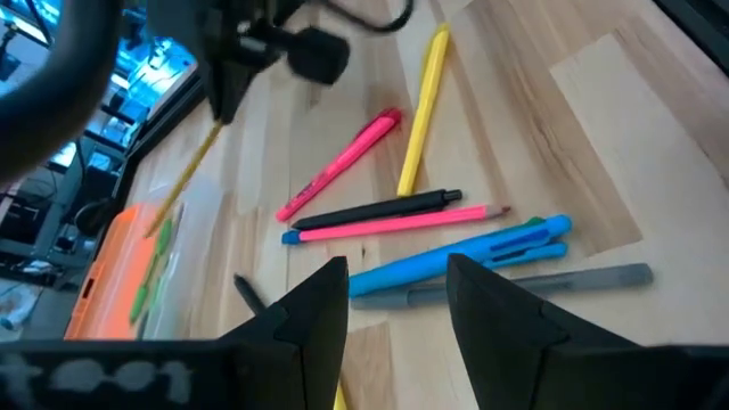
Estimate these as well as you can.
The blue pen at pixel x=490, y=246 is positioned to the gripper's right.
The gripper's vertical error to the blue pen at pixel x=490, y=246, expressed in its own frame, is 2.3 cm down.
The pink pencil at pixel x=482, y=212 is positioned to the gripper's right.
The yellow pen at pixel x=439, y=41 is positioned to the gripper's right.
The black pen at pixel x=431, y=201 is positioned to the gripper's right.
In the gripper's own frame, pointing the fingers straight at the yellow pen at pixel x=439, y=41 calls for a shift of 4.2 cm right and 7.9 cm up.
